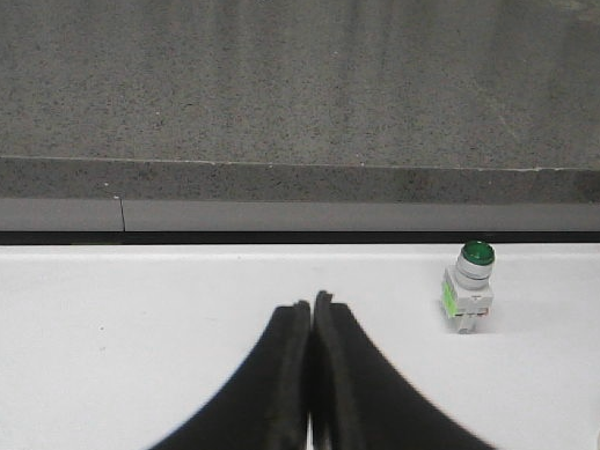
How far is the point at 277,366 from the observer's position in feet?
0.304

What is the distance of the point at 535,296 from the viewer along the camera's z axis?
52.3 centimetres

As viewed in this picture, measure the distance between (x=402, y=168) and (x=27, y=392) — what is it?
337mm

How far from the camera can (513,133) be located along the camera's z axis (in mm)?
560

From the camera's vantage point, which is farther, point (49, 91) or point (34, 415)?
point (49, 91)

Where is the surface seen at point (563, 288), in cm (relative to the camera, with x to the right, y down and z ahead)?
(24.8, 6.0, 53.4)

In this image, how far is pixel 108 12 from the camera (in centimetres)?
70.4

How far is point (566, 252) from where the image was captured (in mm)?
575

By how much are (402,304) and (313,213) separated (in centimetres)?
11.8

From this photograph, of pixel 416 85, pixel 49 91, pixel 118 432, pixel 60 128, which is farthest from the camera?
pixel 416 85

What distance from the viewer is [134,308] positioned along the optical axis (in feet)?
1.541

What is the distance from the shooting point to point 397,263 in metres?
0.541

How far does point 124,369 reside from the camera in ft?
1.394

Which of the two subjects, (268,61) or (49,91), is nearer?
(49,91)

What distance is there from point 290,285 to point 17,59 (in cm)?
36.1

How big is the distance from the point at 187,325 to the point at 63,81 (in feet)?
0.907

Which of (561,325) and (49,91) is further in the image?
(49,91)

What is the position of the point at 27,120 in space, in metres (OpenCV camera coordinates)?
(-0.234, -0.090, 0.494)

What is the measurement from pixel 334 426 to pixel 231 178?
412mm

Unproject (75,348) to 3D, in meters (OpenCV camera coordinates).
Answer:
(-0.168, 0.093, 0.435)

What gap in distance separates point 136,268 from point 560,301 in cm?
38.4

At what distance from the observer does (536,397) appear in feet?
1.439

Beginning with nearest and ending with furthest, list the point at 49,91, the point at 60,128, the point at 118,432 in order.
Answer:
the point at 118,432
the point at 60,128
the point at 49,91
